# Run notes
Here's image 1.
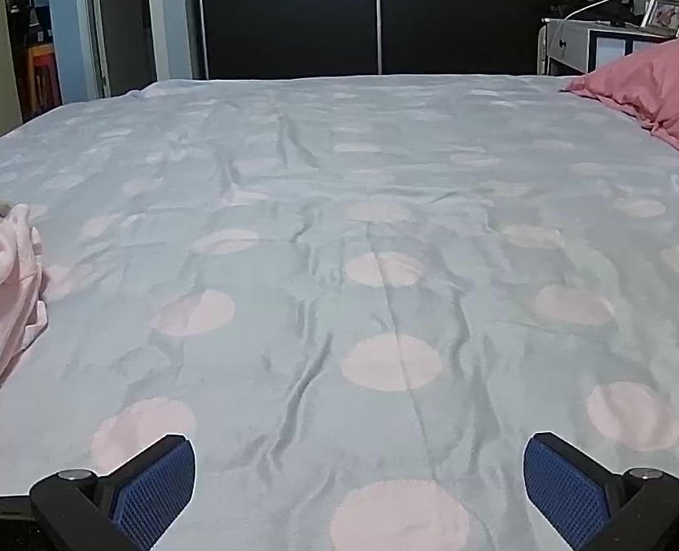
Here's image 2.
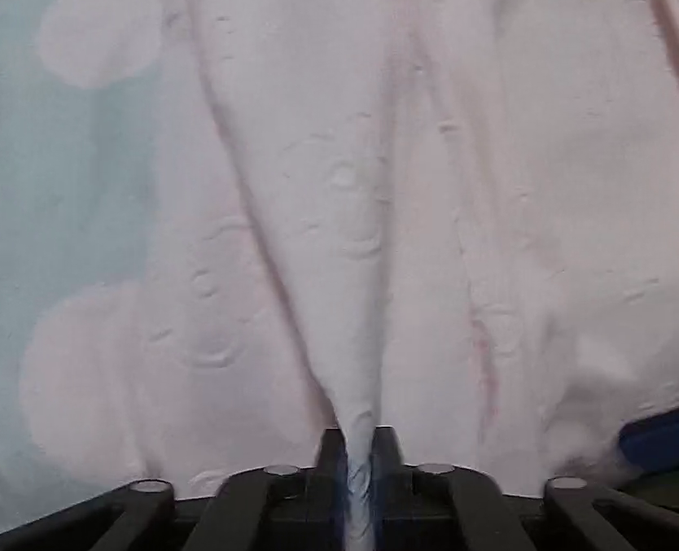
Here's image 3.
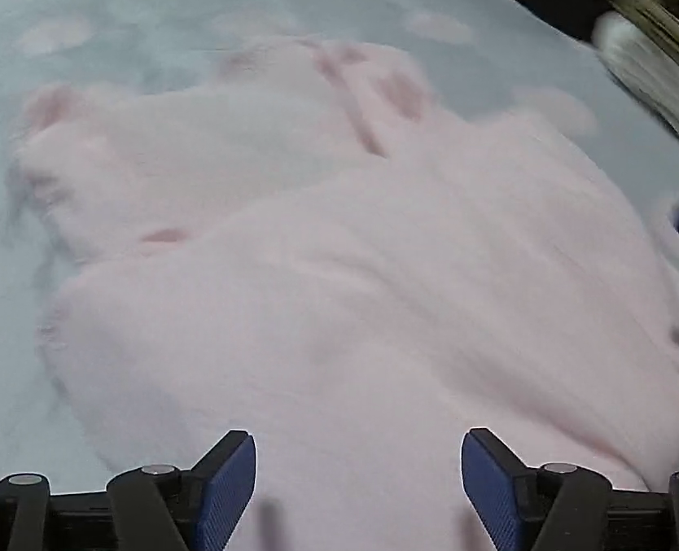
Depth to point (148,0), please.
499 mm
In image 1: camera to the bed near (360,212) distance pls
679 mm
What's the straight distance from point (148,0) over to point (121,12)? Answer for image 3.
35 mm
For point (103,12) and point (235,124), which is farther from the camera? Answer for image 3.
point (103,12)
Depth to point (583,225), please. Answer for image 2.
201 mm
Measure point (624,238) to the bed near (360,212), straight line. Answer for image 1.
293 mm
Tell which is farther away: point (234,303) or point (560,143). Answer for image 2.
point (560,143)
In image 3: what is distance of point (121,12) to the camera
477 mm
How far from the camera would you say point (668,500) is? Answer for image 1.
82 mm
